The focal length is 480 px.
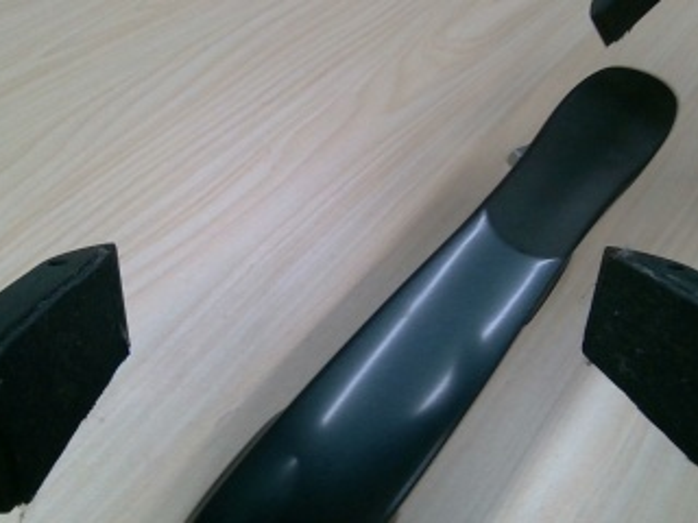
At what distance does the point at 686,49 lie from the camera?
360mm

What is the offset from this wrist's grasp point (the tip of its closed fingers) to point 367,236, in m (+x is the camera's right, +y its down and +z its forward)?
(0.006, -0.015, 0.134)

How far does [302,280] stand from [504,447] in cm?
11.5

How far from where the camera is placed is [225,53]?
30.8cm

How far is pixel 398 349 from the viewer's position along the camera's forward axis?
0.128 m

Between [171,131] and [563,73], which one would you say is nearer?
[171,131]

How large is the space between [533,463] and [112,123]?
0.278 m

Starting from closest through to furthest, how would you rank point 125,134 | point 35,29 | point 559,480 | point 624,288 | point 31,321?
point 31,321, point 624,288, point 559,480, point 125,134, point 35,29

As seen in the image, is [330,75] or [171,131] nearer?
[171,131]

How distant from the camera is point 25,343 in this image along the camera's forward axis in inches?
2.43

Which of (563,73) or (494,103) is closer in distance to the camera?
(494,103)

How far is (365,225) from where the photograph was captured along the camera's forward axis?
24.9 centimetres

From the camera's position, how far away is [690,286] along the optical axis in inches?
3.01

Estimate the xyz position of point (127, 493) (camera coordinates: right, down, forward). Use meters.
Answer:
(-0.084, 0.089, 0.175)

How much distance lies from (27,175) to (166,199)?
7.8cm

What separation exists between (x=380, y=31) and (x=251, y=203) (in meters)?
0.174

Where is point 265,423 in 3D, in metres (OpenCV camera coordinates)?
(-0.035, 0.067, 0.192)

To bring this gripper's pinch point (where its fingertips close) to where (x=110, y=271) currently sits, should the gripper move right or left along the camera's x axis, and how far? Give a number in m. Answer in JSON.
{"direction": "left", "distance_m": 0.047}

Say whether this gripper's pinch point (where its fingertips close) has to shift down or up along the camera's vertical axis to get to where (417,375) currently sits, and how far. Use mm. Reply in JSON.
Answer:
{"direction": "down", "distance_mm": 28}

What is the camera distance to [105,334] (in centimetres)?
8.2

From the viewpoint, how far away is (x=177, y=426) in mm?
189

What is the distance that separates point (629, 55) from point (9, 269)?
16.31 inches

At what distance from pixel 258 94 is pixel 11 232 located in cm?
15.7

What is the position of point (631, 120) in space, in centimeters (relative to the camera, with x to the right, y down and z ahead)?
(8.9, -4.5, 15.4)

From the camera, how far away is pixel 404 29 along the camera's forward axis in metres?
0.339

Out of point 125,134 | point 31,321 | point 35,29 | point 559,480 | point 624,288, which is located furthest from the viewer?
point 35,29

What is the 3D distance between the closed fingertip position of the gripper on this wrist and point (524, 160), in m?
0.072
